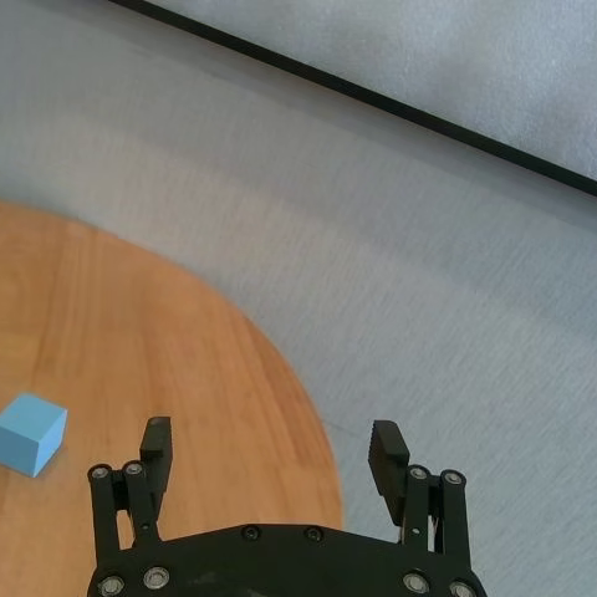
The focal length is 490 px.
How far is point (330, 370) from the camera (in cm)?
58.2
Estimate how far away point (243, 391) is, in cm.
41.5
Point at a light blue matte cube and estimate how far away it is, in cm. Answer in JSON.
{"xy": [26, 438], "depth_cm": 26.8}
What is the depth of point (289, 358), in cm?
59.1
